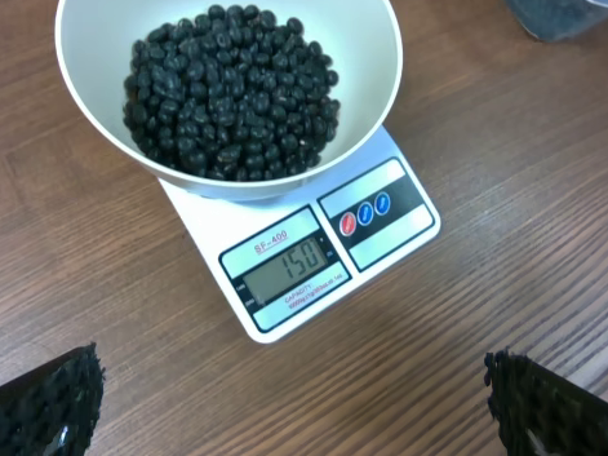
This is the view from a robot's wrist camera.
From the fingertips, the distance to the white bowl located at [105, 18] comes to 22 centimetres.
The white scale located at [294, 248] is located 17 centimetres from the end effector's fingertips.
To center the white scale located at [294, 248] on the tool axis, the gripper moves 1 centimetre to the left and 6 centimetres down.
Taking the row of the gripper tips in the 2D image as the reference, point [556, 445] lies below it.
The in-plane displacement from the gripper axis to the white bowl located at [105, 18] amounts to 11 centimetres left and 7 centimetres up.
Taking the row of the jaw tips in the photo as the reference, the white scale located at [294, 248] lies above it.
